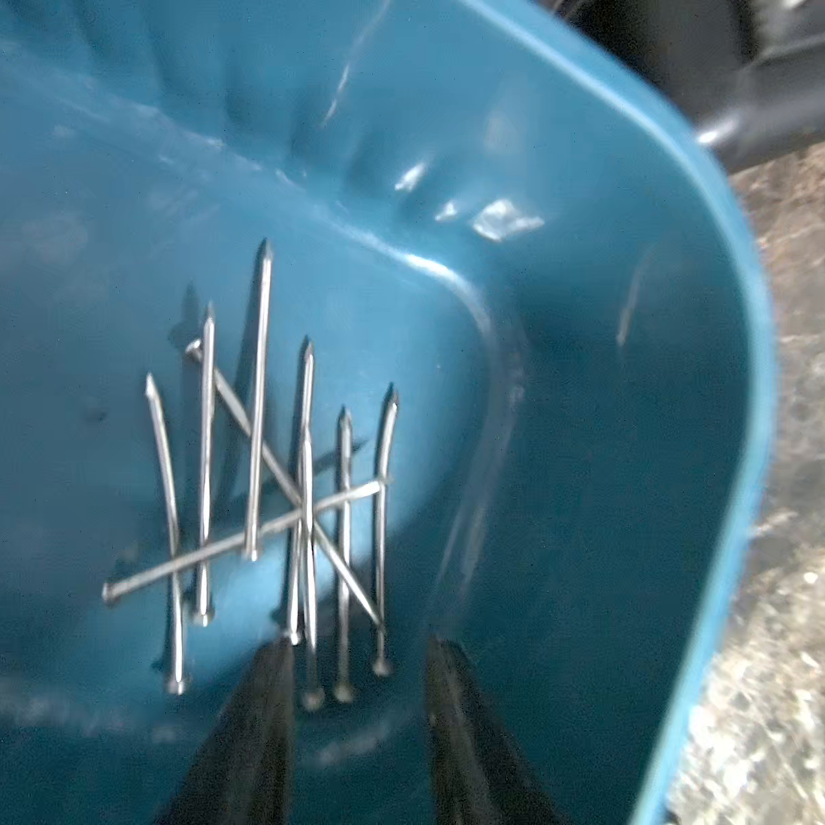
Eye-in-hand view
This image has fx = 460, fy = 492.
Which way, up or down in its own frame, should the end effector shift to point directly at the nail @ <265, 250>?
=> Up.
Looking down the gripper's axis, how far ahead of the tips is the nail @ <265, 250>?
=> 63 millimeters forward.
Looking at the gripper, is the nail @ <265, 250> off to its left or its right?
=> Left!
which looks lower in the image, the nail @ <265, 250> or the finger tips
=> The finger tips.
